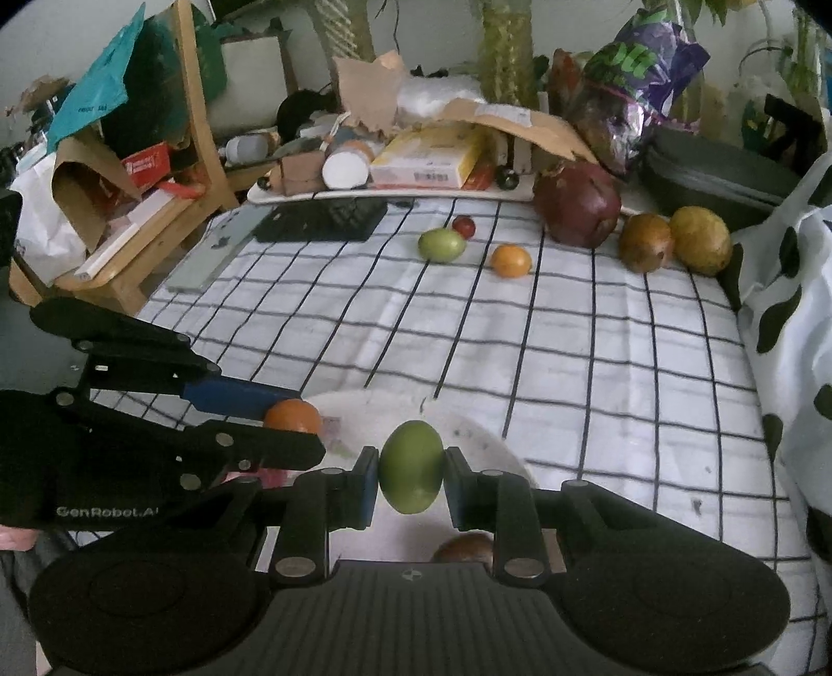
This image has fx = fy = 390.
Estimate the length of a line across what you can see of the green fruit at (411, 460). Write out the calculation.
True size ≈ 3.6 cm
Edge pixels: (407, 514), (415, 420)
Size in the image = √((415 − 407)² + (514 − 420)²) = 94 px
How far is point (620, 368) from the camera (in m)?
0.225
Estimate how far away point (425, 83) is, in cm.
43.9
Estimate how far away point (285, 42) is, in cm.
75.3
